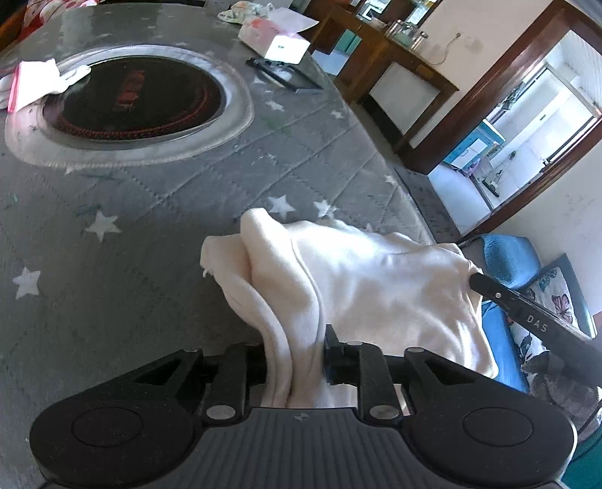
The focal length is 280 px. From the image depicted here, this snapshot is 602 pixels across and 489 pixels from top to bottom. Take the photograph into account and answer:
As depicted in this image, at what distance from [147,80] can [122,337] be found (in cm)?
31.0

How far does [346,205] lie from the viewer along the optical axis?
0.917 feet

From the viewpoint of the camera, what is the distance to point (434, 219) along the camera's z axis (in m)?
1.82

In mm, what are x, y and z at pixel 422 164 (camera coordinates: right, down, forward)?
(975, -816, 2035)

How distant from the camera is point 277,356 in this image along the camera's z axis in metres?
0.11

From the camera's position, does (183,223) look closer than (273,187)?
Yes

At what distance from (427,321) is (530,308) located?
90 millimetres

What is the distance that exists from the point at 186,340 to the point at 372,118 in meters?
2.60

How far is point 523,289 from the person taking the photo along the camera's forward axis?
1.03 metres

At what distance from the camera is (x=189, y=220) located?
19.0 centimetres

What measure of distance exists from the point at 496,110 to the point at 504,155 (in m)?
0.74

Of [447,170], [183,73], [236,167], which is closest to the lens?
[236,167]

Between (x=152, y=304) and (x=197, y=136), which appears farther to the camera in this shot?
(x=197, y=136)

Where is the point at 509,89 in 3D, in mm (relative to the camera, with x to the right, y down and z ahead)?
(1501, -1277, 1309)

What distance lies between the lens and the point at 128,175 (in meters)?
0.18

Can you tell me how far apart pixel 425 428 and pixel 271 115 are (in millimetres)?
344

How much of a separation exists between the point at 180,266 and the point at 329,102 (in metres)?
0.38

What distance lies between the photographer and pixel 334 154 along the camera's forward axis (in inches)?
12.66

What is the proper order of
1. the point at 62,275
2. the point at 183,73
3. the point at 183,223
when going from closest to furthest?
1. the point at 62,275
2. the point at 183,223
3. the point at 183,73

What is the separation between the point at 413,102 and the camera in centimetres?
185.9

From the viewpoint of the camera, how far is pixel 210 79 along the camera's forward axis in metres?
0.30

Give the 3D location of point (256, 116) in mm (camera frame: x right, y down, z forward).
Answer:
(-55, -174, 293)

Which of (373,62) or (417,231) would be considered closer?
(417,231)
